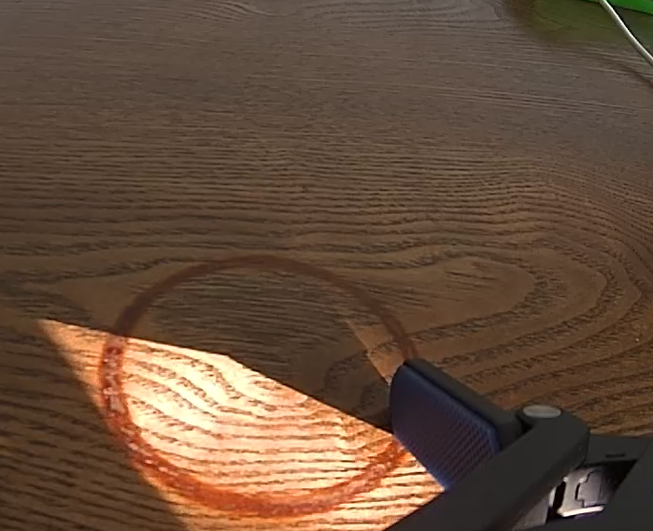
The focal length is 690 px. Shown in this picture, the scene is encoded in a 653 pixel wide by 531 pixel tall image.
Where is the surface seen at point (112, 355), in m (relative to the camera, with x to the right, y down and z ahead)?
(-0.051, 0.022, 0.162)

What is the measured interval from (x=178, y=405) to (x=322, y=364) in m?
0.037

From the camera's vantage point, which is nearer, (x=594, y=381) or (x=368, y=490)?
(x=368, y=490)

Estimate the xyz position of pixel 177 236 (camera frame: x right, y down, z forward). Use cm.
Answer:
(-4.3, -0.8, 19.7)

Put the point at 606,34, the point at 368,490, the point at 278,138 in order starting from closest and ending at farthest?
1. the point at 368,490
2. the point at 278,138
3. the point at 606,34

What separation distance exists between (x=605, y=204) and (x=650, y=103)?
4.32 inches

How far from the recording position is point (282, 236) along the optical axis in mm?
204

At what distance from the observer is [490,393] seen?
17.3 centimetres

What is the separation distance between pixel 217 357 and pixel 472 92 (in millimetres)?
180

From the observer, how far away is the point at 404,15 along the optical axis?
345 mm

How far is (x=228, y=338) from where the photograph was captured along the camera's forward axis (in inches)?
6.81

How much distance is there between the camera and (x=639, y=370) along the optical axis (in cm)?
18.6

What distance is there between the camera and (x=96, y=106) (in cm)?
24.2

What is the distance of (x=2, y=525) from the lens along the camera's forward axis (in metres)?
0.125

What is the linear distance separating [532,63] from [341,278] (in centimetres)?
19.3

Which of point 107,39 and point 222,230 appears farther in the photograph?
point 107,39

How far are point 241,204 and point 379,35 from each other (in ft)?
0.494

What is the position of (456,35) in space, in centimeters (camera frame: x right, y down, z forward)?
(6.9, -11.3, 33.5)

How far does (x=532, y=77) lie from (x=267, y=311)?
200 mm

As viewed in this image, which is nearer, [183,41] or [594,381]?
[594,381]

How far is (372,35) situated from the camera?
0.320 metres

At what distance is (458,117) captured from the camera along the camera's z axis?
0.272 metres

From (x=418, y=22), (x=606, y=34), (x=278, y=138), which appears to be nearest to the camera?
(x=278, y=138)
